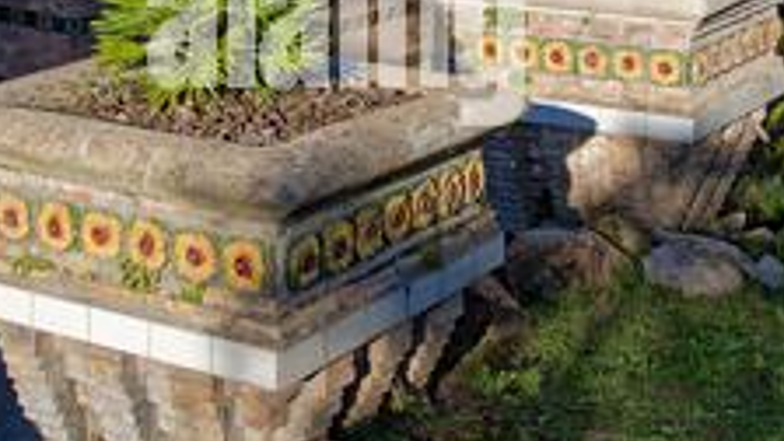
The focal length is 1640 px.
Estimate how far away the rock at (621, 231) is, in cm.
968.0
